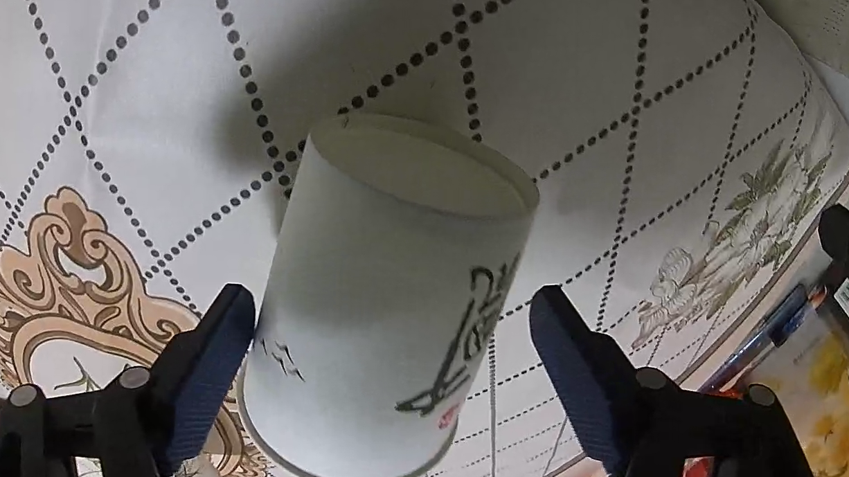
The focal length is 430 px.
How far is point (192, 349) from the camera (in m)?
0.082
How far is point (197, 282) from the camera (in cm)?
15.7
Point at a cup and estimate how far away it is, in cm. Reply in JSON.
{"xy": [403, 236], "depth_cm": 8.3}
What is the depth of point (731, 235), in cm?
18.7
